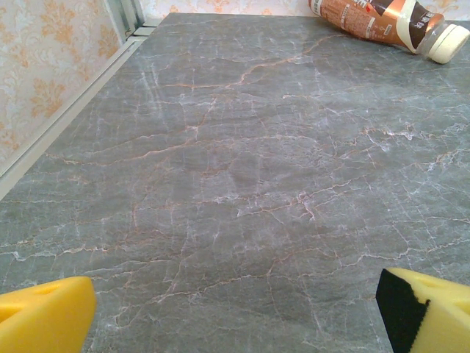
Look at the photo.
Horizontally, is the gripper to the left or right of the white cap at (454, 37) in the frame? Left.
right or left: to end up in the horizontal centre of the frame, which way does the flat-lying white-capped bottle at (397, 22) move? Left.
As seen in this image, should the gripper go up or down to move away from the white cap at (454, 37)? Down.
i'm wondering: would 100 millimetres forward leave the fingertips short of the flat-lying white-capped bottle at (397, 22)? Yes.
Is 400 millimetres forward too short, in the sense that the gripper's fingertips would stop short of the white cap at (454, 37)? No.
